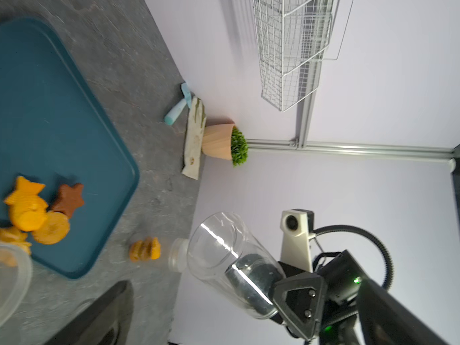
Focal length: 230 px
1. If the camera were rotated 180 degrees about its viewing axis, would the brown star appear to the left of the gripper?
no
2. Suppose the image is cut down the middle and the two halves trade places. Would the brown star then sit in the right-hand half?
yes
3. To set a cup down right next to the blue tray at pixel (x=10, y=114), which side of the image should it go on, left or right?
left
